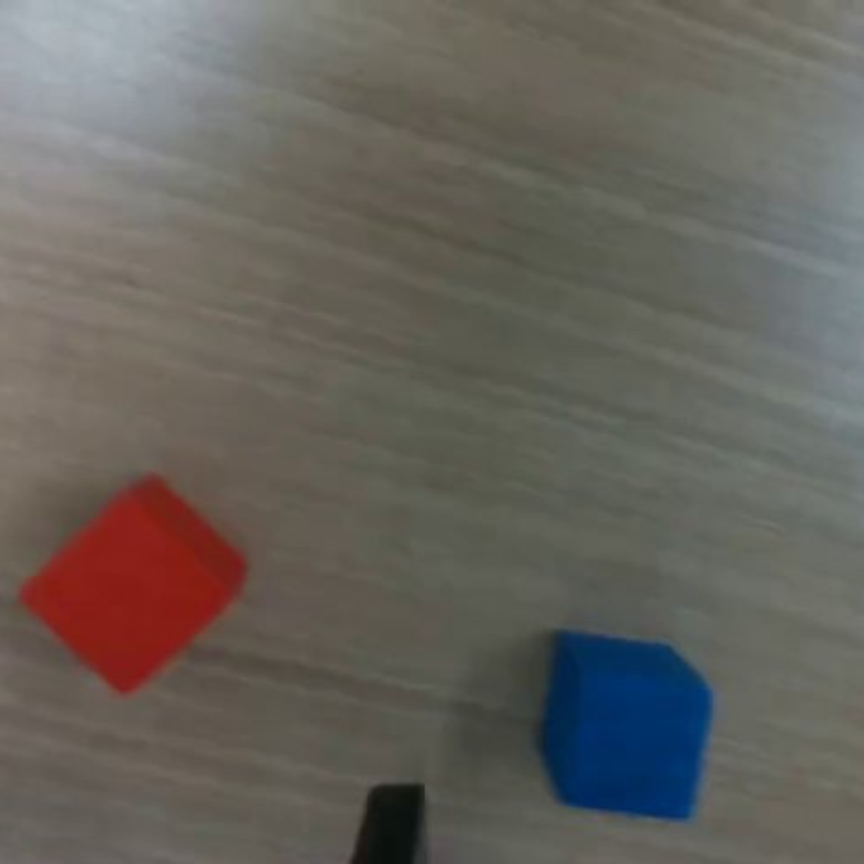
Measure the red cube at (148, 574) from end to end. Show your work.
Physical span ≈ 3.3 cm
Endpoints: (71, 648), (205, 520)
Span in pixels = √((205 − 71)² + (648 − 520)²) = 185 px
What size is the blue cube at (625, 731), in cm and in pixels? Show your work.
Physical span ≈ 3.3 cm
Endpoints: (614, 810), (638, 642)
Span in pixels = √((638 − 614)² + (810 − 642)²) = 170 px
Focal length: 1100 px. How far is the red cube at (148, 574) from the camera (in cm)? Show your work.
Distance = focal length × physical span ÷ span in pixels = 1100 × 3.3 ÷ 185 = 19.6 cm
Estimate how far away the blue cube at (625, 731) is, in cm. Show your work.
Distance = focal length × physical span ÷ span in pixels = 1100 × 3.3 ÷ 170 = 21.4 cm
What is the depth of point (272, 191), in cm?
20.6
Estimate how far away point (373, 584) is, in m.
0.22
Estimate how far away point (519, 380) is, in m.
0.22
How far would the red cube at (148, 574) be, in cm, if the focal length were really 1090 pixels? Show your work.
Distance = focal length × physical span ÷ span in pixels = 1090 × 3.3 ÷ 185 = 19.4 cm
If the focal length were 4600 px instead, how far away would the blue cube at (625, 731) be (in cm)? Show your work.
Distance = focal length × physical span ÷ span in pixels = 4600 × 3.3 ÷ 170 = 89.3 cm
